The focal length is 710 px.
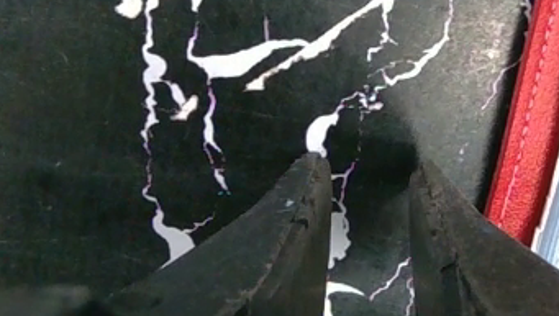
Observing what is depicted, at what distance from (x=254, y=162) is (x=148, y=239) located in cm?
2.9

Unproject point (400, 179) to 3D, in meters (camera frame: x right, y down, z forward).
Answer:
(0.027, 0.005, 0.153)

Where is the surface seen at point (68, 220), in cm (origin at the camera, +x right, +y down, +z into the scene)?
(-4.3, 1.2, 15.6)

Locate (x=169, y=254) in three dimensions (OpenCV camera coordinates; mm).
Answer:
(-23, 20, 160)

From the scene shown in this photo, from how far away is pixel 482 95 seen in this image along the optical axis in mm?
144

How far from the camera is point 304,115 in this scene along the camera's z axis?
146 millimetres

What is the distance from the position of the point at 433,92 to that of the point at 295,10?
0.033 meters

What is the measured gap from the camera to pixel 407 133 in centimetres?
14.8

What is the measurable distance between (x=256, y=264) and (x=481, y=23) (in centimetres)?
7.5

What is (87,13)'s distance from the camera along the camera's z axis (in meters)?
0.136

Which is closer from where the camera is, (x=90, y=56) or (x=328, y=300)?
(x=90, y=56)

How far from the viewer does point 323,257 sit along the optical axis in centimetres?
14.7

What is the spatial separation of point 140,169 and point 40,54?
30 mm

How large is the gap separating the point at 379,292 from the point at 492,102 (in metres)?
0.052

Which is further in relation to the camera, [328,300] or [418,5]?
[328,300]

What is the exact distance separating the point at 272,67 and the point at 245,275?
0.205 ft

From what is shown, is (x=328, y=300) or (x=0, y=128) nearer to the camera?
(x=0, y=128)

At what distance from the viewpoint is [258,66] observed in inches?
5.54

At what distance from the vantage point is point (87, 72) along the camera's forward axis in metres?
0.141

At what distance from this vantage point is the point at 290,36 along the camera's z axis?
13.8cm

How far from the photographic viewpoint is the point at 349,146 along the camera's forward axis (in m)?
0.149
